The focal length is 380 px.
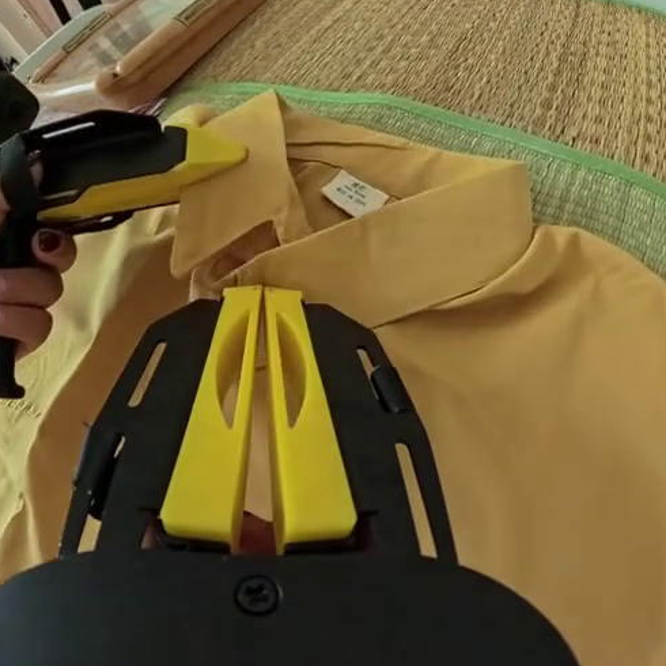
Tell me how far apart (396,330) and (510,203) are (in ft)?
0.32

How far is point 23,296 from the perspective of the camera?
0.14 metres

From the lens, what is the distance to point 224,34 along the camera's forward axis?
1.461ft

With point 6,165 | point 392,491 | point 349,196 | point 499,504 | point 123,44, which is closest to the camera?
point 392,491

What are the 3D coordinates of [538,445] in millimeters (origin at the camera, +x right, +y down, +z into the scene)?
(105, 57, 178)

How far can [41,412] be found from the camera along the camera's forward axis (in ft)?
0.88

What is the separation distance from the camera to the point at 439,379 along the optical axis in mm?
193

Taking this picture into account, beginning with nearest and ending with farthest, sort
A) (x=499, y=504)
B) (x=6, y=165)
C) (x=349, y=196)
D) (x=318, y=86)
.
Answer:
(x=6, y=165)
(x=499, y=504)
(x=349, y=196)
(x=318, y=86)

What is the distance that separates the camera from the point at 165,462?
0.07m

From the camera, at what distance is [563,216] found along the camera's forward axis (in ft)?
0.76

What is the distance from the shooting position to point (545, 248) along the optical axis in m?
0.20

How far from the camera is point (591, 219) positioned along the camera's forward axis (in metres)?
0.22

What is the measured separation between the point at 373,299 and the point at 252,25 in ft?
1.71

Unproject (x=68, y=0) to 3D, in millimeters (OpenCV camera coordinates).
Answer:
(-705, -939, 630)

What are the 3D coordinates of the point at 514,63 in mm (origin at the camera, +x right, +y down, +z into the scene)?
(189, -250, 295)

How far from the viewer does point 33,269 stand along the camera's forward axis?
0.14 meters

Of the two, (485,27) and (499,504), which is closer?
(499,504)

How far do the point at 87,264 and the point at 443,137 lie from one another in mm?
339

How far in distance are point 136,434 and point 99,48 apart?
0.80 meters

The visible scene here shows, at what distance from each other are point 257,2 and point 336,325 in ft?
2.11

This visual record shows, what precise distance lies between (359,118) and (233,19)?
0.35 meters

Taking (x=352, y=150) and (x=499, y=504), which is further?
(x=352, y=150)

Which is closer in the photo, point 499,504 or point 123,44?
point 499,504
